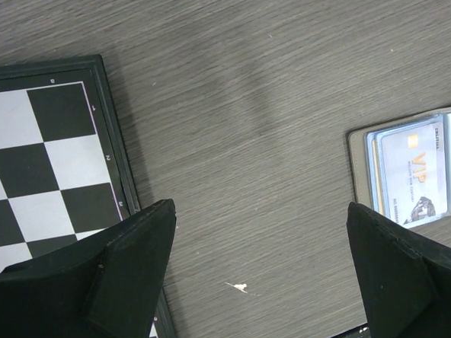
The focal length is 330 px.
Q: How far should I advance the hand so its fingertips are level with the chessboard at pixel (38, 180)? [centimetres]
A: 5.8 centimetres
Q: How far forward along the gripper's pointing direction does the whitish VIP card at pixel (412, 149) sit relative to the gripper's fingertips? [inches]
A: 4.1 inches
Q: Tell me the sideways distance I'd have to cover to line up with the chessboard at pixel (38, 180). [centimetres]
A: 15.6 centimetres left
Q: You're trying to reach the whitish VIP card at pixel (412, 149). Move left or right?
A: right
